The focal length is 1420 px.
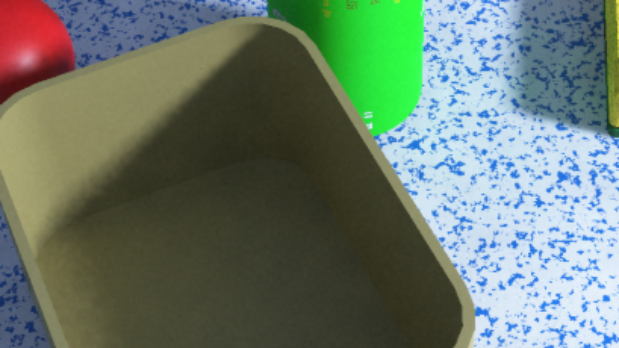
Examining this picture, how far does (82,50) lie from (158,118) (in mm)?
111

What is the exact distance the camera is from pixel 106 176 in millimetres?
598

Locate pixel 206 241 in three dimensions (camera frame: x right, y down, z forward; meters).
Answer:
(-0.044, 0.028, 0.600)

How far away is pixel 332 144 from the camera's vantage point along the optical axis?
1.863ft

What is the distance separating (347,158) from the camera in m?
0.553

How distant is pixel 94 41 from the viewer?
0.684 metres

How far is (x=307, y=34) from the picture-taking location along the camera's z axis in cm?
58.4

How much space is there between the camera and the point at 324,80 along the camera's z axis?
546 mm

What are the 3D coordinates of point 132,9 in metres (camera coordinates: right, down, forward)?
(-0.087, -0.081, 0.697)

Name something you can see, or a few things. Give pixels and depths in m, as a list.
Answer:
- bin [235, 295]: 0.582 m

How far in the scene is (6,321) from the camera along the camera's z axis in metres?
0.582

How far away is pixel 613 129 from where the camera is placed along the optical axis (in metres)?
0.627
